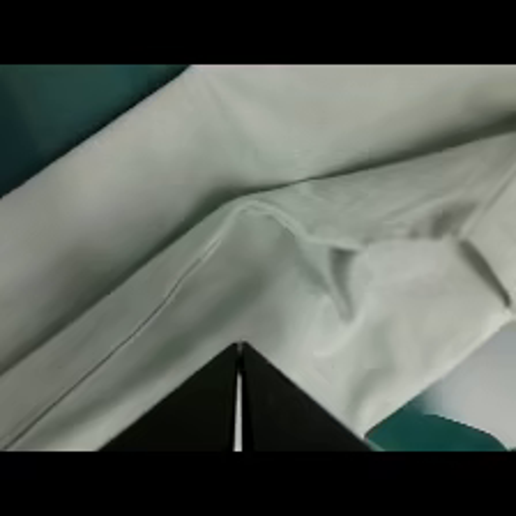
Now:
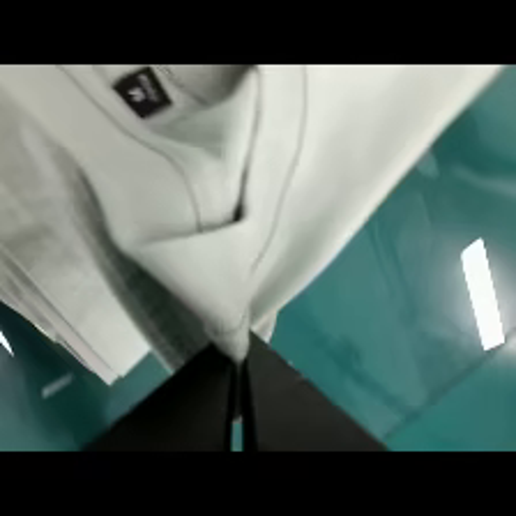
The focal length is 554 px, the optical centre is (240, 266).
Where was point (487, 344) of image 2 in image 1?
out of view
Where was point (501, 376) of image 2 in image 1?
out of view
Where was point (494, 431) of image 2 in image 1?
out of view
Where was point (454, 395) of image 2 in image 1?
out of view
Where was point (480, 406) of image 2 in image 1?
out of view
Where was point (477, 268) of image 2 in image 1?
out of view
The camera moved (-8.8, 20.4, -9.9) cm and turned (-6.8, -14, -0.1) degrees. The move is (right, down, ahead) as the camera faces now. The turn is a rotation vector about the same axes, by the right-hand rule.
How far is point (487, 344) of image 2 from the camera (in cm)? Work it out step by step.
Match in image 1: out of view, so can't triangulate
Depth ≈ 43.9 cm
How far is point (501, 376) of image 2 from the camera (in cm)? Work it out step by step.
Match in image 1: out of view, so can't triangulate
Depth ≈ 45.4 cm
